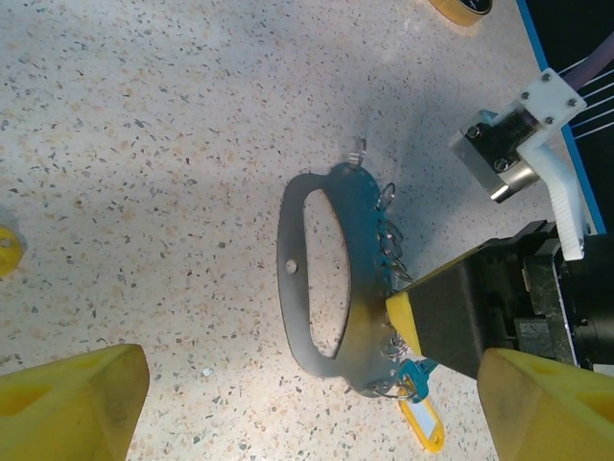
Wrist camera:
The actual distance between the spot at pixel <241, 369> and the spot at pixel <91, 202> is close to 10.5 cm.
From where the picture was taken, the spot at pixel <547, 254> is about 14.0 cm away.
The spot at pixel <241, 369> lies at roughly 18.4 cm from the camera.
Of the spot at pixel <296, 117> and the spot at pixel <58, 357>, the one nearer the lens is the spot at pixel <58, 357>.
